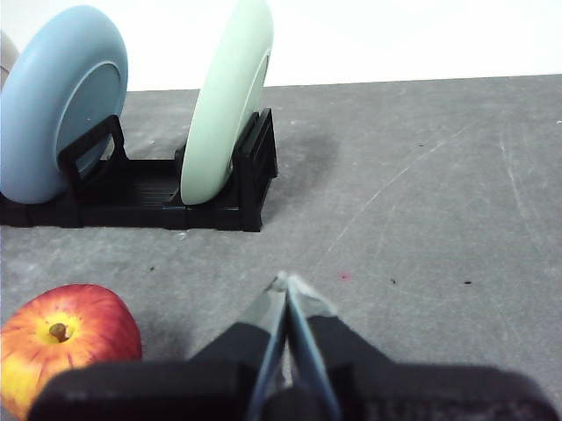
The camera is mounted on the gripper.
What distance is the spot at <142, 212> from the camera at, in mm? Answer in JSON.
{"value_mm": 377}
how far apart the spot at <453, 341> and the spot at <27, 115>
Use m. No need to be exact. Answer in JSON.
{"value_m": 0.34}
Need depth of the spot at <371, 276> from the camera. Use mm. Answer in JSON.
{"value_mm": 305}
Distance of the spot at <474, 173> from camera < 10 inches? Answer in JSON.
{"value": false}
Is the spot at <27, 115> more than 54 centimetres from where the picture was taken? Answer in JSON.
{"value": false}
